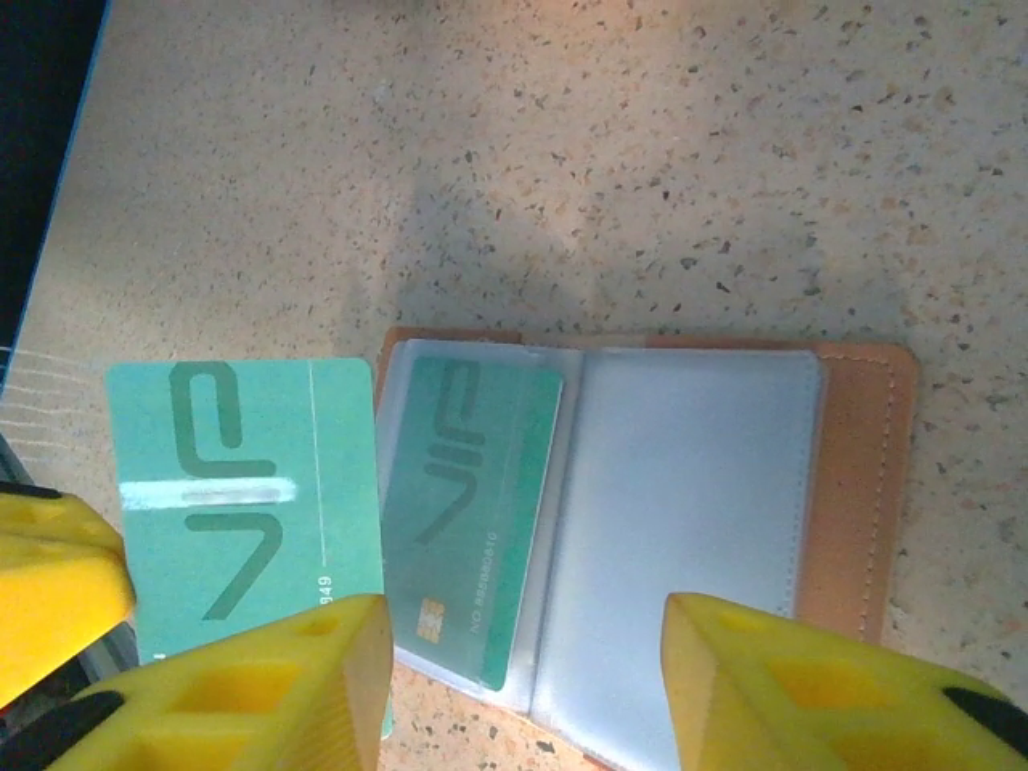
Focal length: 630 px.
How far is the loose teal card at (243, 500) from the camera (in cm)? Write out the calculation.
Real span ≈ 5.3 cm
Edges: (121, 514), (376, 486)
Apparent span = √((376 − 121)² + (514 − 486)²) = 257 px
Distance from the camera = focal length × real span ÷ apparent span = 630 × 5.3 ÷ 257 = 13.0 cm
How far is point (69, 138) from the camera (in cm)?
60.0
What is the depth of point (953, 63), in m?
0.13
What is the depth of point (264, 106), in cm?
32.7
